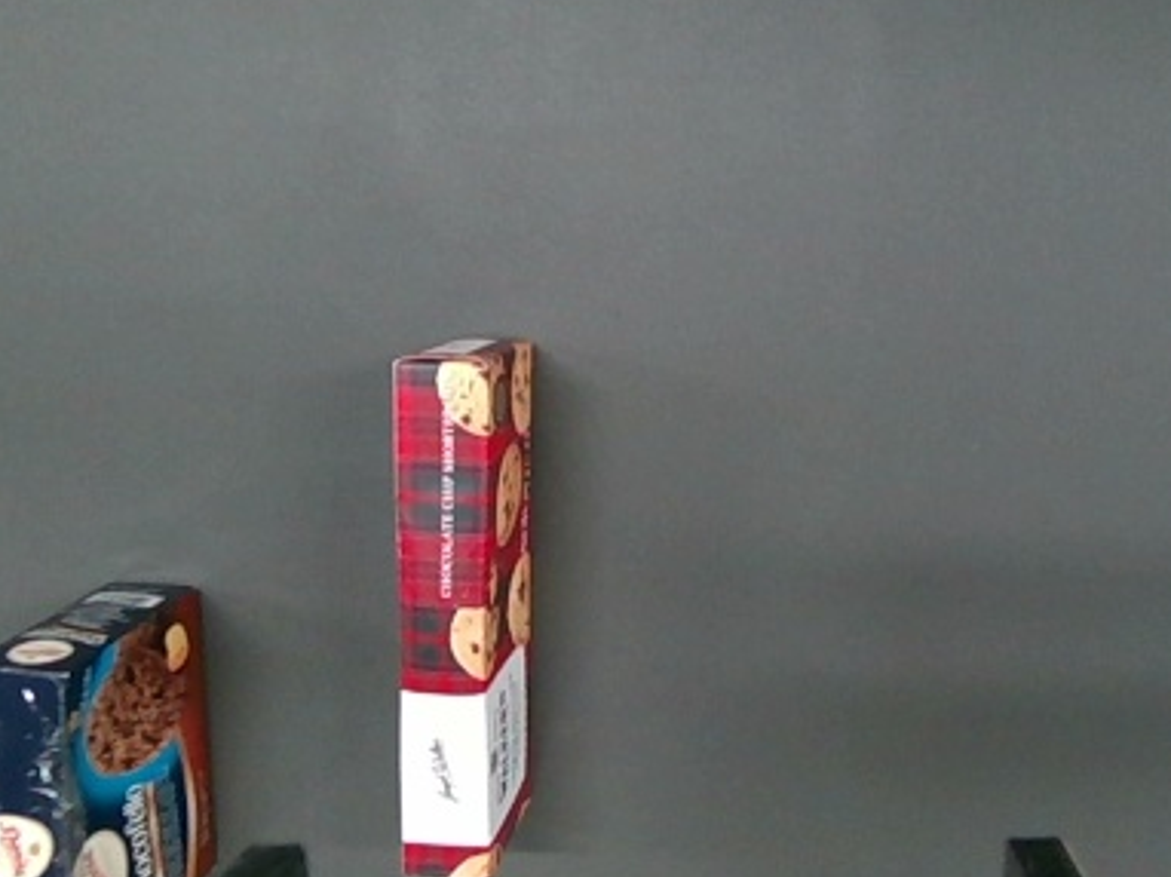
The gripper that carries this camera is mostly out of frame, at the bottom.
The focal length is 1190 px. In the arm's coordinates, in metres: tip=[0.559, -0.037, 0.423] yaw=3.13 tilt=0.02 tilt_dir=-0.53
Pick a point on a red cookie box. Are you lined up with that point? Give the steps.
Red cookie box: pixel (464, 394)
Spot straight below the gripper: (721, 438)
Gap right in the picture ≈ -0.103 m
Gap up in the picture ≈ 0.031 m
Picture right, in the arm's axes = (cos(yaw), sin(yaw)) = (cos(3.13), sin(3.13)) = (-1.000, 0.012)
Picture up, in the arm's axes = (-sin(yaw), cos(yaw)) = (-0.012, -1.000)
Move = gap right × picture right + gap up × picture up = -0.103 × (-1.000, 0.012) + 0.031 × (-0.012, -1.000) = (0.103, -0.032) m
New position = tip + move = (0.559, -0.037) + (0.103, -0.032) = (0.662, -0.069) m
Length of the move = √(0.103² + (-0.032)²) = 0.108 m
Lined up (within 0.02 m)? 0.108 ≥ 0.02, so no
